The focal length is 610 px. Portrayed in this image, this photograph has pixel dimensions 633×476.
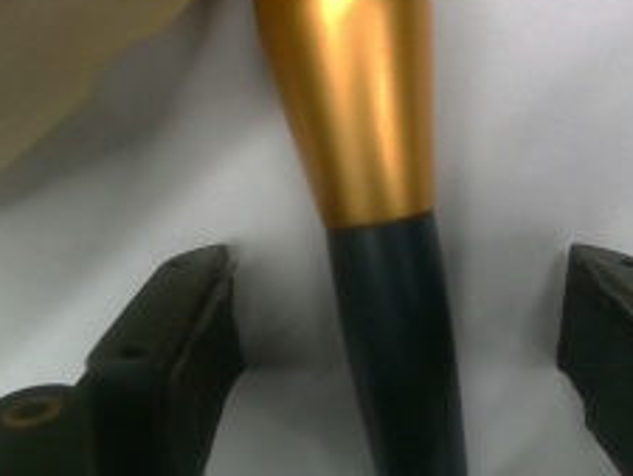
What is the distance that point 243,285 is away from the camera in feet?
0.346

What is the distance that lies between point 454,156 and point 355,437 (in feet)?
0.169

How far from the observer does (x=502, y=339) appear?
10.4cm

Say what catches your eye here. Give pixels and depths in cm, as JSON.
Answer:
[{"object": "makeup brush", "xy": [350, 83], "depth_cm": 8.2}]

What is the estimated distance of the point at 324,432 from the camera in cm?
10.6

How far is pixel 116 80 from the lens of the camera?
0.104 metres

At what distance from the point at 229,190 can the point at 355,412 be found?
44 mm

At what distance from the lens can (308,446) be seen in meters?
0.106

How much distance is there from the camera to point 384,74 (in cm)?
8.2

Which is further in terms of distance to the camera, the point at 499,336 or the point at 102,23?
the point at 499,336

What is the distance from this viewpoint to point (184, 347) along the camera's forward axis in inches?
2.78

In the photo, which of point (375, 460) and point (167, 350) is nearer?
point (167, 350)

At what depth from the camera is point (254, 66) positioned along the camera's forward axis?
103 mm

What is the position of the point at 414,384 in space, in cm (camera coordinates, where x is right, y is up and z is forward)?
(1.4, -2.1, 8.8)

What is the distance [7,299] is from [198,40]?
5.5 centimetres

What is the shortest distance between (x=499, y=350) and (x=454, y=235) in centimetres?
2.2

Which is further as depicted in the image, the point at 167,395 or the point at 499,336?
the point at 499,336

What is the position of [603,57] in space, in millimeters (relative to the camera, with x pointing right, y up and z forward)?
(48, 30, 101)
